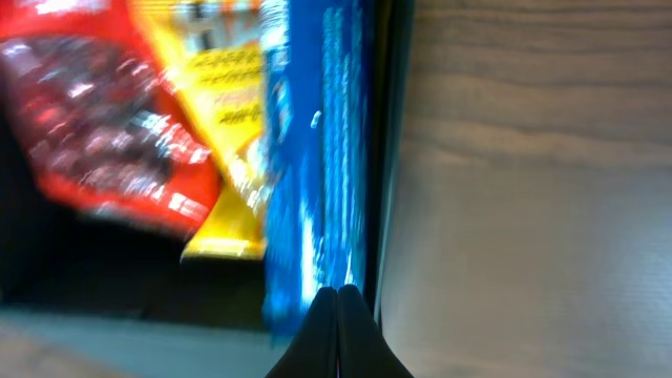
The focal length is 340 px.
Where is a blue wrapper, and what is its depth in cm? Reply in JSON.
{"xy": [316, 41], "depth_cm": 11.4}
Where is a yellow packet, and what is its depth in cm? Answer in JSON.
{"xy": [202, 33], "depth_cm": 13.6}
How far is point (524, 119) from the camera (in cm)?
19.0
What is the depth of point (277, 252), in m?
0.145
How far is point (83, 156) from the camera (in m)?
0.169
